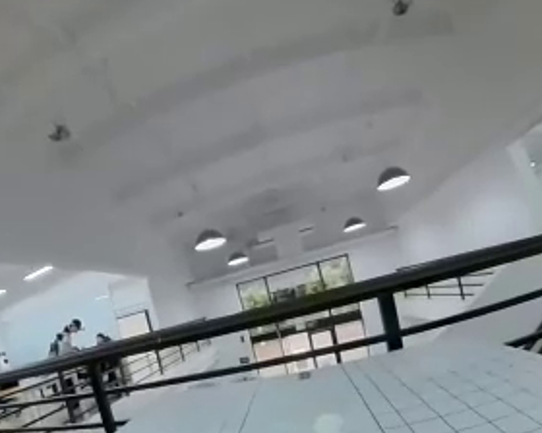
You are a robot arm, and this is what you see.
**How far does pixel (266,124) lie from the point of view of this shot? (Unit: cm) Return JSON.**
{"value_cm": 438.8}

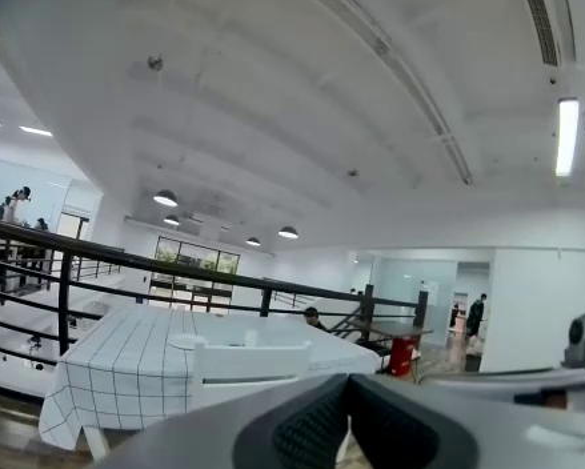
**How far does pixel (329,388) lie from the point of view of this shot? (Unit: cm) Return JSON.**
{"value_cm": 7.4}

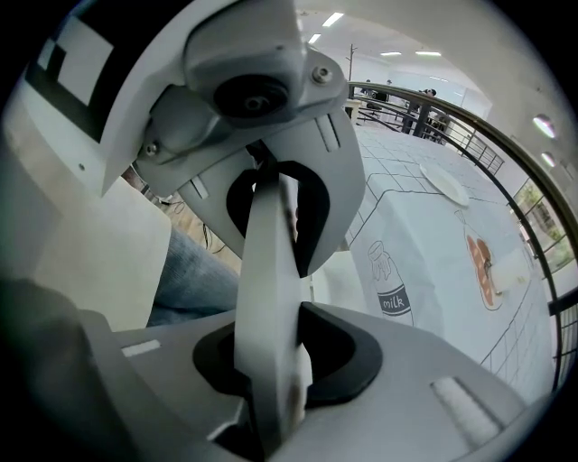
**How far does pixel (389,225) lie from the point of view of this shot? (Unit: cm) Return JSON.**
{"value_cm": 19.2}

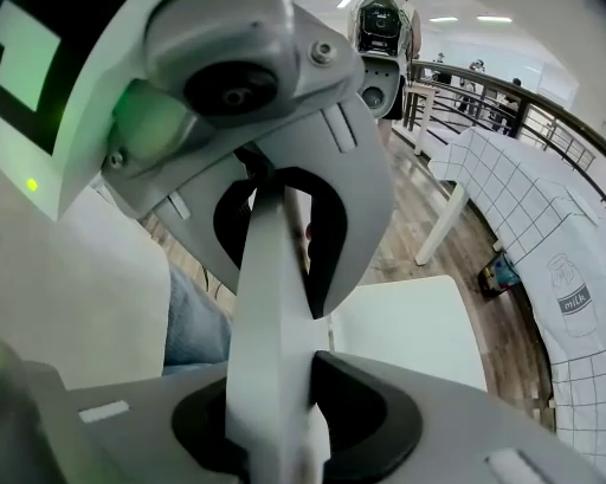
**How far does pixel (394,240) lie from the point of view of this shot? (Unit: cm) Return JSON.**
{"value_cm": 105.7}

